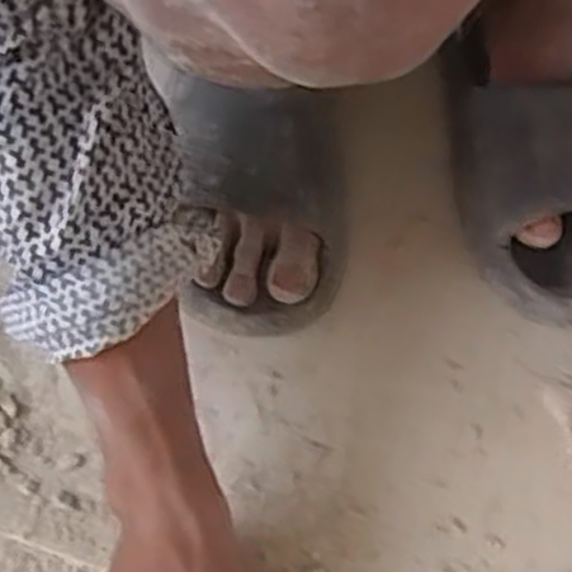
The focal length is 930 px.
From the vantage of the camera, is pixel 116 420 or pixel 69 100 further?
pixel 116 420

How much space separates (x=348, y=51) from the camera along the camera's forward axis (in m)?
0.21

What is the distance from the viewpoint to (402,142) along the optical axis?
2.019ft

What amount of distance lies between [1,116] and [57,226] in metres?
0.05

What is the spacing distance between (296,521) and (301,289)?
13.5 centimetres

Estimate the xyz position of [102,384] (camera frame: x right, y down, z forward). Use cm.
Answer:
(-8.4, 4.5, 42.2)

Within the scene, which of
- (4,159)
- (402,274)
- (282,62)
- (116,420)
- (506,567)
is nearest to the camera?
(282,62)

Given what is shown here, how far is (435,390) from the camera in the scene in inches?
22.51

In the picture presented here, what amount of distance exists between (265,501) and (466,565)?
0.392 ft

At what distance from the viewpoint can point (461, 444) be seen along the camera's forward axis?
0.56 meters

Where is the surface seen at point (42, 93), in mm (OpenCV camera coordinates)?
(-98, -78, 373)

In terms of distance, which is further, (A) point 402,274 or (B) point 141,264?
(A) point 402,274

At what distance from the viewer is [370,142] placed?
1.997ft

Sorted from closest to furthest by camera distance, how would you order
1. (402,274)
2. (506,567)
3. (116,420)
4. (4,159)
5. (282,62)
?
(282,62)
(4,159)
(116,420)
(506,567)
(402,274)

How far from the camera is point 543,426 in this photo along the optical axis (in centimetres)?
56.2

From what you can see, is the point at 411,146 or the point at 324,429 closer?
the point at 324,429

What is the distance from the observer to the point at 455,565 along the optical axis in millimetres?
528

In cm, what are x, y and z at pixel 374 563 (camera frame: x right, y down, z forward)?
(5.1, 15.9, 53.0)

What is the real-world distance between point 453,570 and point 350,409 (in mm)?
109

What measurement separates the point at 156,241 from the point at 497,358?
10.29 inches

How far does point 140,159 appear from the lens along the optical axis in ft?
1.35

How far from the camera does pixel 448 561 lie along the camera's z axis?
0.53m

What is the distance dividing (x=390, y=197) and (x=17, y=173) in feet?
0.95
